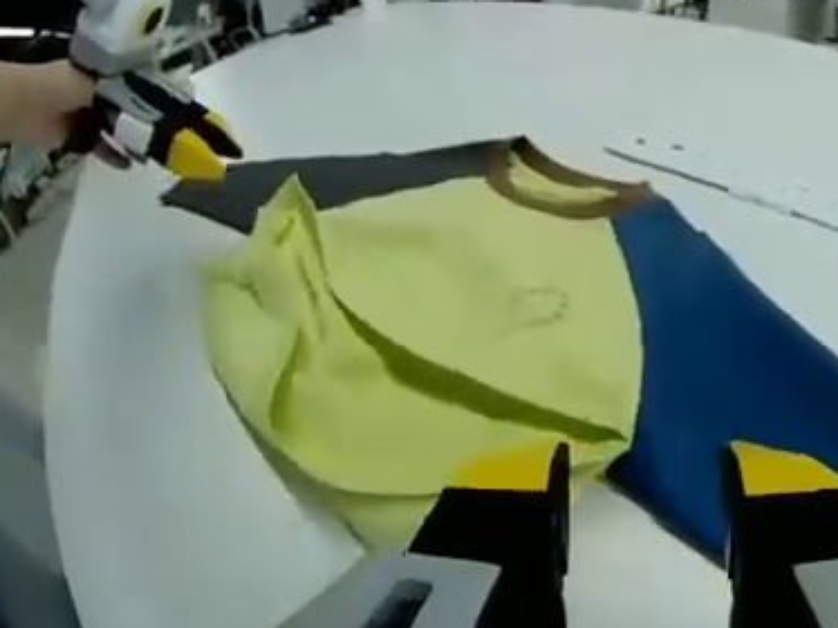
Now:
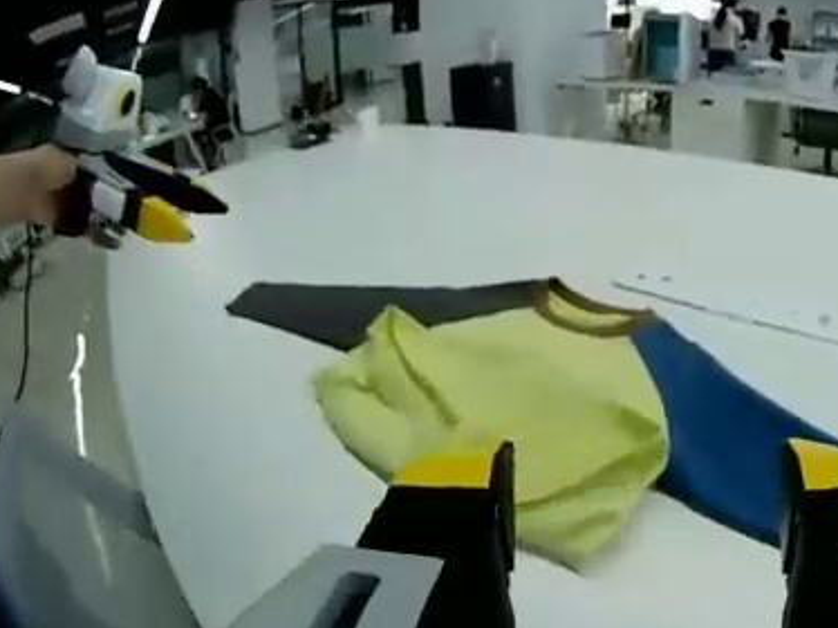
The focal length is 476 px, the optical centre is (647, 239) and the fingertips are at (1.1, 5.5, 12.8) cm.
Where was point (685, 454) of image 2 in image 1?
[660, 394]
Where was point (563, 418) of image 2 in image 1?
[491, 334]
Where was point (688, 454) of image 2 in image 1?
[666, 394]
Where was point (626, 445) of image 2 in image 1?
[575, 380]
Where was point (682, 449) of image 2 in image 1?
[657, 387]
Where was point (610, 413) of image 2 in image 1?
[559, 332]
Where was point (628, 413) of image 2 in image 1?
[585, 333]
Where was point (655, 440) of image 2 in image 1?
[621, 377]
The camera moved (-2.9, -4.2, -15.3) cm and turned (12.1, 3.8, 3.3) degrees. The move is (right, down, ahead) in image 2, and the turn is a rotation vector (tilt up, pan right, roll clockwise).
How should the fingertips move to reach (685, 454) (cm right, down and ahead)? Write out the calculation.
Same point in image 1: (660, 394)
Lens distortion: too large to triangulate
Depth by eye ≈ 33.1 cm
Right of the camera ≈ 2.8 cm
Down from the camera ≈ 16.2 cm
Offset = (right, down, depth) - fingertips = (2.8, 16.2, 33.1) - (1.1, 5.5, 12.8) = (1.7, 10.7, 20.3) cm
Between the fingers? no
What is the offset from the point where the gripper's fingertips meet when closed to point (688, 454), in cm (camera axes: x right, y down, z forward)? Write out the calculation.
Same point in image 1: (666, 394)
Lens distortion: too large to triangulate
Depth by eye ≈ 33.2 cm
Right of the camera ≈ 3.1 cm
Down from the camera ≈ 16.2 cm
Offset = (right, down, depth) - fingertips = (3.1, 16.2, 33.2) - (1.1, 5.5, 12.8) = (2.0, 10.7, 20.4) cm
Between the fingers? no
